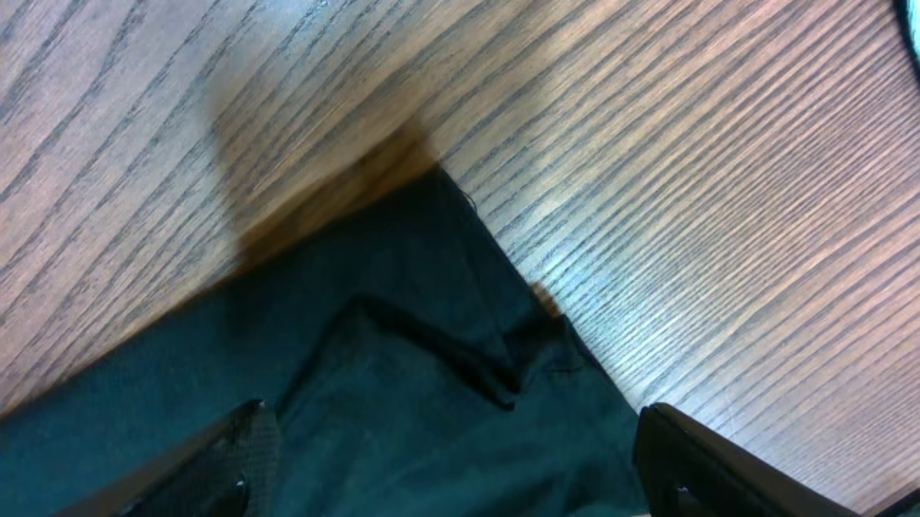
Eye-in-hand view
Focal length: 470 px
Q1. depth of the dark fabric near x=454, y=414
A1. 7in.

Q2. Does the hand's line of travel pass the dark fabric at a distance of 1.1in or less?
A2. No.

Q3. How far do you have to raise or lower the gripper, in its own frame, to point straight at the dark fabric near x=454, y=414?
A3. 2in down.

